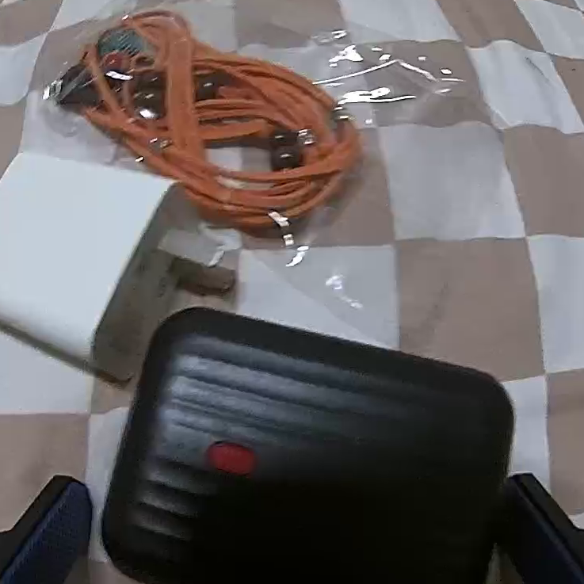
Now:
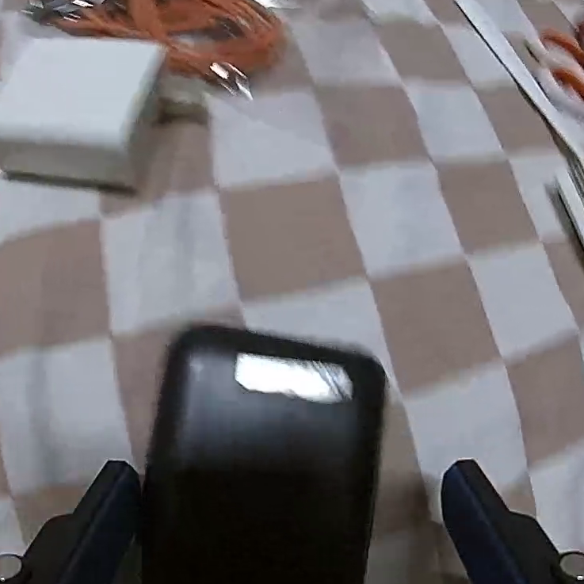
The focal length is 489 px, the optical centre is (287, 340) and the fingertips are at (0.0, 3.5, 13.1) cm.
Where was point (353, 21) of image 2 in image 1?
[468, 127]
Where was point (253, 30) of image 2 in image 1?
[313, 146]
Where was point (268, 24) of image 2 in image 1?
[336, 136]
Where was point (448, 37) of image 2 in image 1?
out of view
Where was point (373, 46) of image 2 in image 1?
[492, 167]
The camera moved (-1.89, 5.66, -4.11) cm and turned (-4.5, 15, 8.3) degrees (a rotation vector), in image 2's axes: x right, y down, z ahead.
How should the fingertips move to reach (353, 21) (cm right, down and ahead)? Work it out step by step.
In image 1: (468, 127)
Lens distortion: too large to triangulate
Estimated depth ≈ 17.7 cm
Right of the camera ≈ 2.9 cm
Down from the camera ≈ -13.7 cm
From the fingertips = (right, down, depth) − fingertips = (2.9, -13.7, 17.7) − (0.0, 3.5, 13.1) = (2.9, -17.2, 4.6) cm
Between the fingers? no
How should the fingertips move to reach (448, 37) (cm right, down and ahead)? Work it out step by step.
In image 1: out of view, so can't triangulate
Estimated depth ≈ 18.7 cm
Right of the camera ≈ 7.5 cm
Down from the camera ≈ -14.1 cm
From the fingertips = (right, down, depth) − fingertips = (7.5, -14.1, 18.7) − (0.0, 3.5, 13.1) = (7.5, -17.6, 5.6) cm
Between the fingers? no
